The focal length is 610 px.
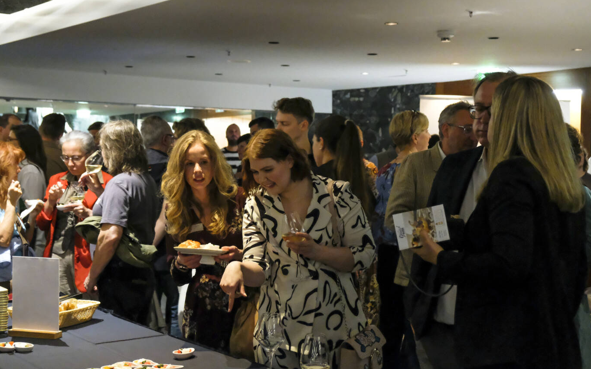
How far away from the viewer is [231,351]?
93.4 inches

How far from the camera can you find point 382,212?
3493 millimetres

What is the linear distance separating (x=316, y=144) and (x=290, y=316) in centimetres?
135

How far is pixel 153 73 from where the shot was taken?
9.97 metres

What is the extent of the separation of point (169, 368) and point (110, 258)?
1.34 meters

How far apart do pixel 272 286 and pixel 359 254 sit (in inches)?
13.3

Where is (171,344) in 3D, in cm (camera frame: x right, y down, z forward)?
(-44, 57, 216)

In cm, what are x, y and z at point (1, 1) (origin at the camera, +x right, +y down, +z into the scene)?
(-280, -174, 573)

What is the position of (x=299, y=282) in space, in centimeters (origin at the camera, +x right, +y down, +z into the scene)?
(1, 35, 214)

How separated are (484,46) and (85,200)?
17.1 feet

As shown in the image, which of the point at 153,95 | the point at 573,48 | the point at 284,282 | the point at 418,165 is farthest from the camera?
the point at 153,95

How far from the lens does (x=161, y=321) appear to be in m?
3.20

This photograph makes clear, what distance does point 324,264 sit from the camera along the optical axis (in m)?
2.16

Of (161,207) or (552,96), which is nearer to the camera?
(552,96)

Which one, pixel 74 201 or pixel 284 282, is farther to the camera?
pixel 74 201

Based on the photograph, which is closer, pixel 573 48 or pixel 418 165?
pixel 418 165

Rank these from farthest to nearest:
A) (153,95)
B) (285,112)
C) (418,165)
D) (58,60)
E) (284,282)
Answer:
(153,95) → (58,60) → (285,112) → (418,165) → (284,282)

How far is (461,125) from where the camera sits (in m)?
2.76

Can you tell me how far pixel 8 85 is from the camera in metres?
9.14

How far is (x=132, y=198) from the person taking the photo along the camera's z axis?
10.3 feet

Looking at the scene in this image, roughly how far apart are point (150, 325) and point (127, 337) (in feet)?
3.18

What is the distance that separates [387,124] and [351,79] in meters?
1.57

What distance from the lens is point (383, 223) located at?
11.4ft
